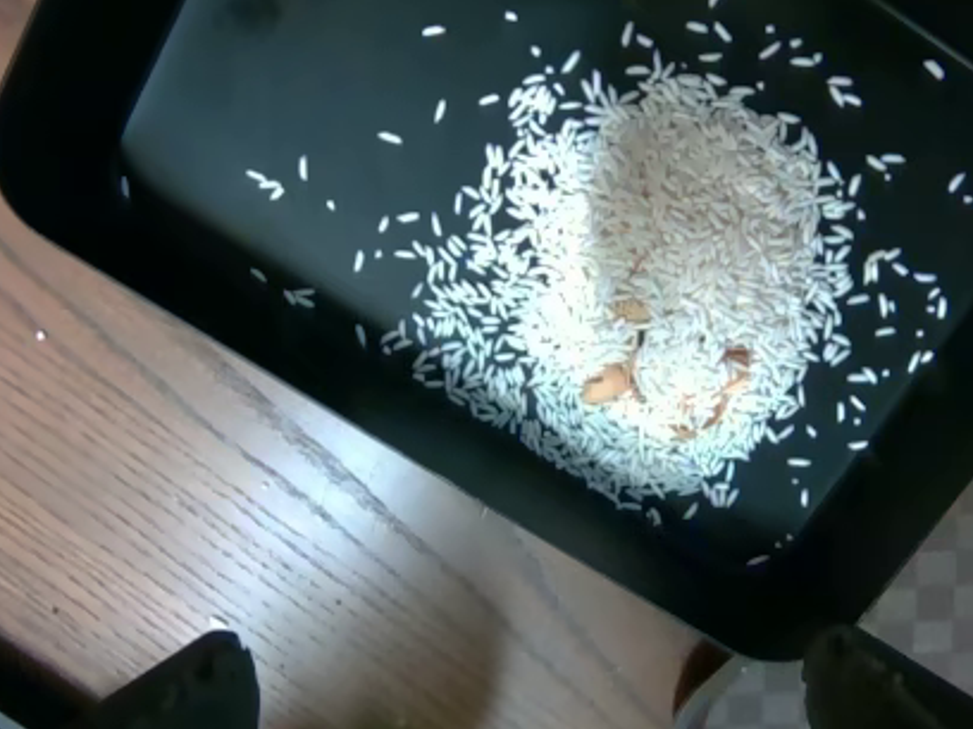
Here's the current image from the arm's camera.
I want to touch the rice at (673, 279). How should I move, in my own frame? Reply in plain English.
Shift 46 mm to the right, 1 mm up and 156 mm forward.
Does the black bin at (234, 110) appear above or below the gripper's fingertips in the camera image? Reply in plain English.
The black bin at (234, 110) appears above the gripper's fingertips in the camera image.
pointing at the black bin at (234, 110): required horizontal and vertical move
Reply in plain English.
87 mm to the left and 47 mm up, then it's aligned.
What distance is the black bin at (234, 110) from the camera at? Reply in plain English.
Close to 233 mm.
